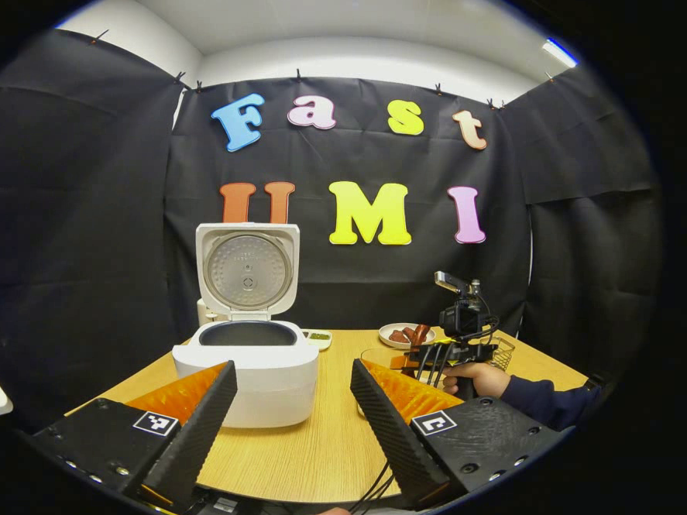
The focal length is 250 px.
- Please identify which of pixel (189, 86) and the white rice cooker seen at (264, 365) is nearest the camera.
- The white rice cooker seen at (264, 365), by the look of it.
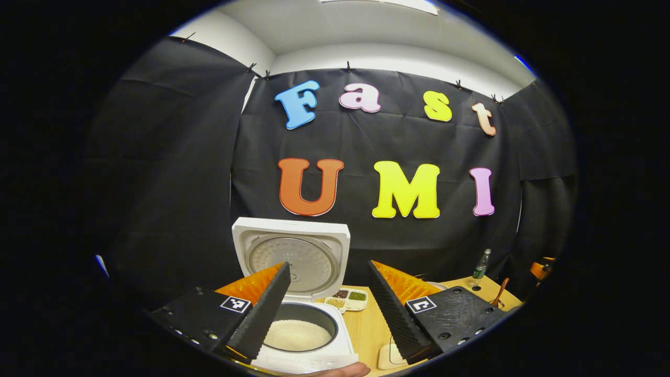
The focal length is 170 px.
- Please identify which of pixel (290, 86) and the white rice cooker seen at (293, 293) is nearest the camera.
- The white rice cooker seen at (293, 293), by the look of it.
